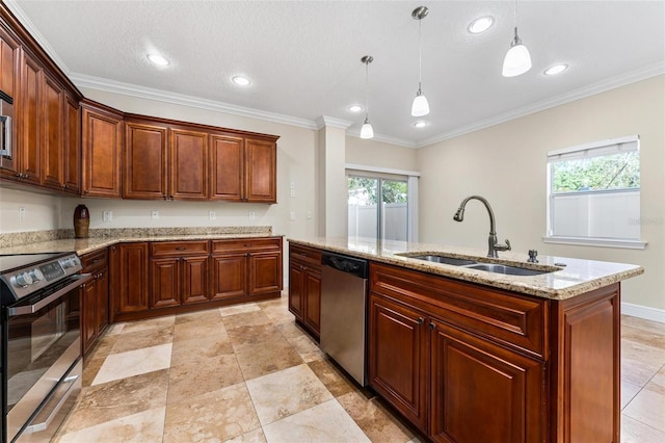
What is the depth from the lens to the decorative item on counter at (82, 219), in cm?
305.3
